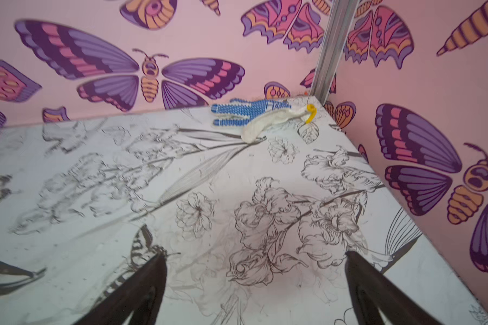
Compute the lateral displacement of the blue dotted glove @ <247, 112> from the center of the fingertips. 2.0 cm to the left
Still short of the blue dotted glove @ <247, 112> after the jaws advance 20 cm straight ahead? Yes
